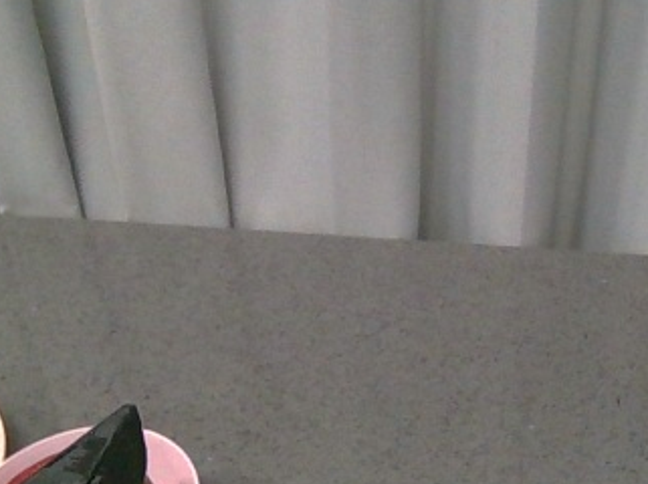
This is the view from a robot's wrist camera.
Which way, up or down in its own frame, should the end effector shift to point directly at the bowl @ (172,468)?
Down.
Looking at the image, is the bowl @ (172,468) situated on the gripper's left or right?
Left.
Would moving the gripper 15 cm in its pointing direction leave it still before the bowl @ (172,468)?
Yes.
